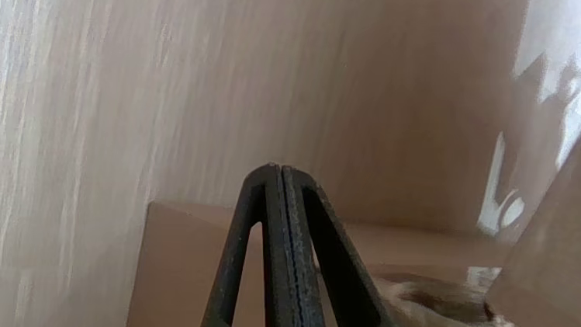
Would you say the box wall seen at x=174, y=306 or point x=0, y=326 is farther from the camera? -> box wall seen at x=174, y=306
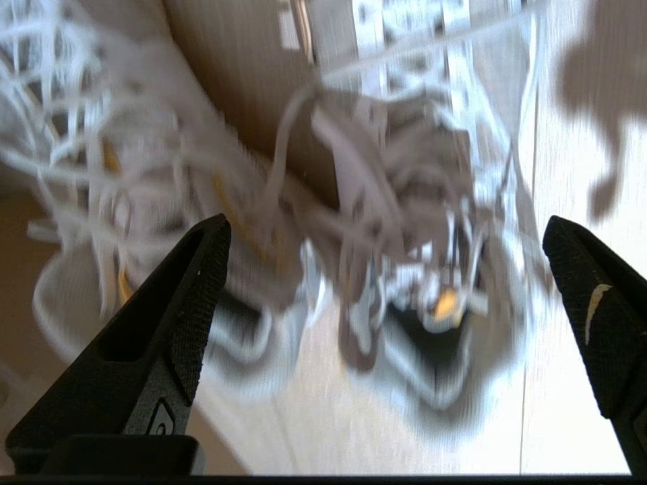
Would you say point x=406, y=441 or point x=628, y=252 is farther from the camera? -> point x=406, y=441
